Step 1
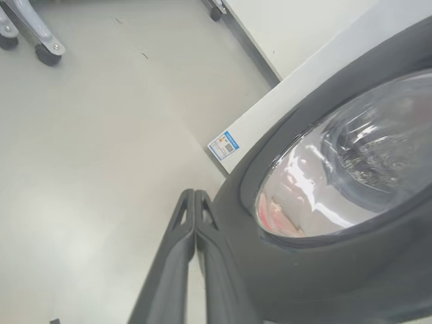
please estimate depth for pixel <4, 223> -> 36.4 cm
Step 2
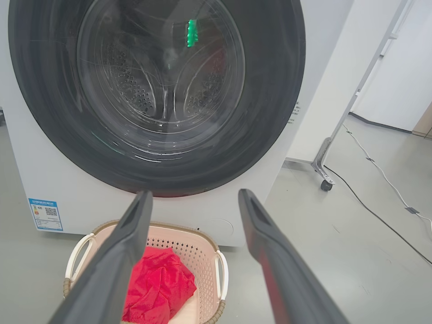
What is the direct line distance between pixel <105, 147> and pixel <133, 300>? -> 29.9 cm
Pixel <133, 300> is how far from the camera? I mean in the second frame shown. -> 39.5 cm
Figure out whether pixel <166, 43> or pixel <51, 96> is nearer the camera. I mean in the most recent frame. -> pixel <51, 96>
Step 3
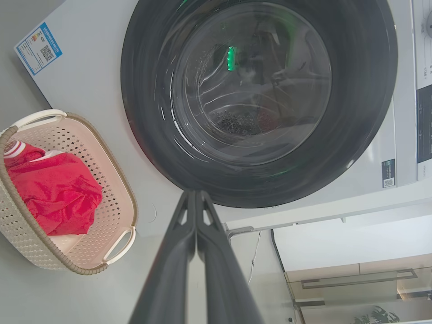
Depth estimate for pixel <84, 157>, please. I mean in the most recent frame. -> 47.0 cm
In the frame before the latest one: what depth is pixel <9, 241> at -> 45.8 cm
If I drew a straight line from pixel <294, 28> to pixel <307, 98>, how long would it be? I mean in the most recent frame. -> 11.9 cm
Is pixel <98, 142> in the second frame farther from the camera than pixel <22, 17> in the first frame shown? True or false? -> false
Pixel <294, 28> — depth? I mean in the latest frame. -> 38.9 cm
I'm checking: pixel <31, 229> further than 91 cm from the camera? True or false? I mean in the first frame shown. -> false
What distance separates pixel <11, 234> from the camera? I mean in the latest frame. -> 31.9 cm
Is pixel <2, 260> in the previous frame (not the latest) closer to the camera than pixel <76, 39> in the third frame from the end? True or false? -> true
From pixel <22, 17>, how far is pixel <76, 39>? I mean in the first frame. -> 12.8 cm
